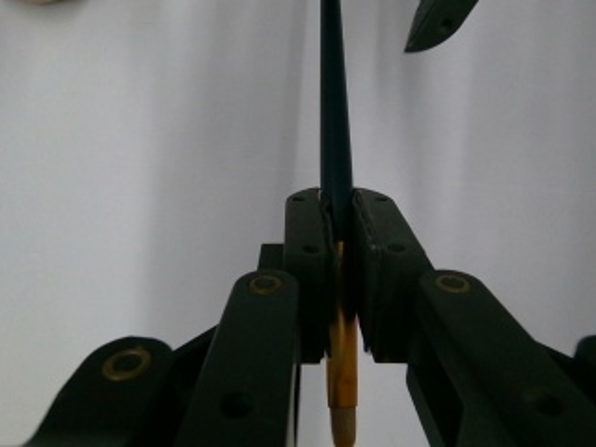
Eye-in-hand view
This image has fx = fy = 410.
The distance separating point (552, 280) and the thin dark teal stick seen at (334, 112) is roughly 13.7 cm.
The thin dark teal stick seen at (334, 112) appears at a camera distance of 8.7 cm.
Between point (121, 265) and point (589, 190), the distance is 21.4 cm.
Point (589, 190) lies at roughly 16.4 cm from the camera.
Between point (259, 284) and point (552, 280), the one lying at greater depth is point (552, 280).
From where the picture was taken, point (75, 205) is about 20.4 cm away.
